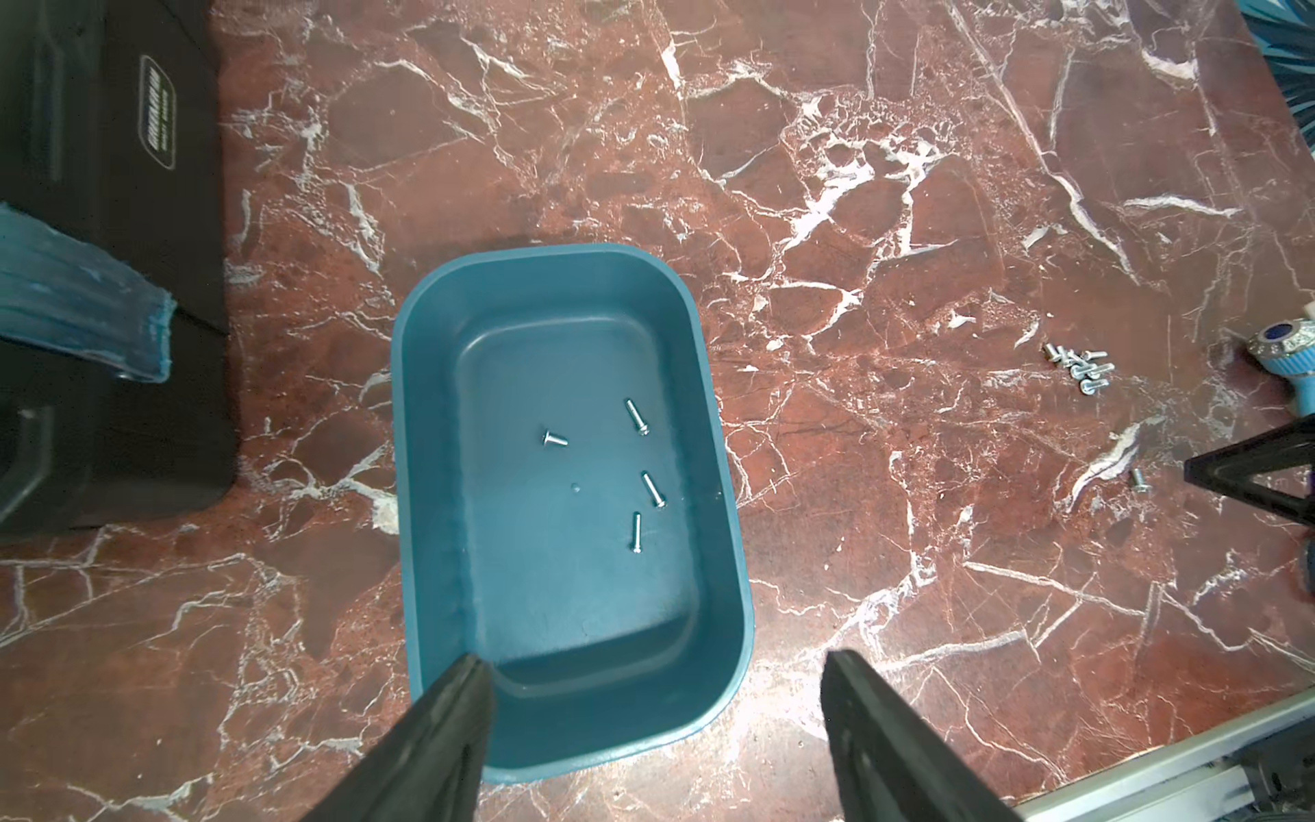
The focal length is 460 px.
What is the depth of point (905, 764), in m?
0.066
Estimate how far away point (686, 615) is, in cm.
28.8
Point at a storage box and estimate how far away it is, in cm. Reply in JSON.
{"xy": [555, 590], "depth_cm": 28.1}
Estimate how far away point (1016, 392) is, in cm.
35.9
